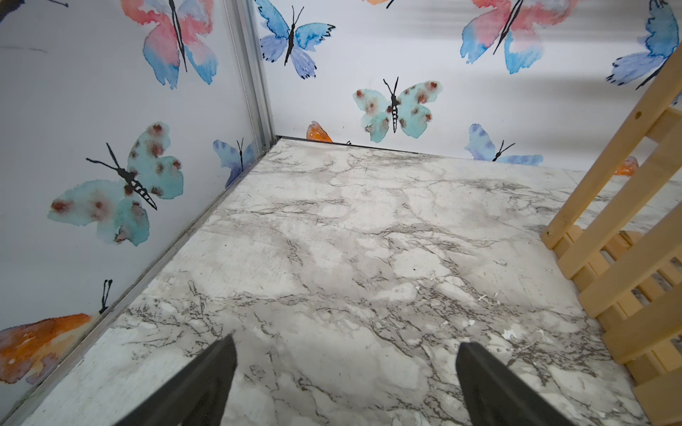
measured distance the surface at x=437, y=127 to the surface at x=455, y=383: 0.382 m.
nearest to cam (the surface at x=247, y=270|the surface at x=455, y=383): The surface at x=455, y=383.
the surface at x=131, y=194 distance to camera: 0.289 m.
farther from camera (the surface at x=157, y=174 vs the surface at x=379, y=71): The surface at x=379, y=71.
